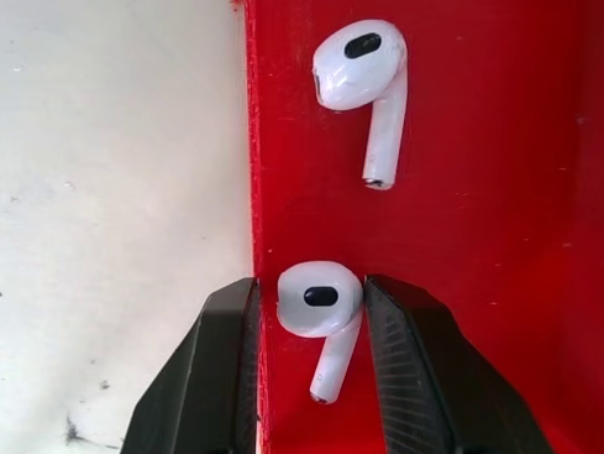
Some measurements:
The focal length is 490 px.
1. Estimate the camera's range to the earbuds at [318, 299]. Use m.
It's 0.097 meters away.
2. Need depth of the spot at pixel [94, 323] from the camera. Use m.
0.120 meters or so.
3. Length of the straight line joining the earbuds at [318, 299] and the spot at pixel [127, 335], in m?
Best guess: 0.055 meters.
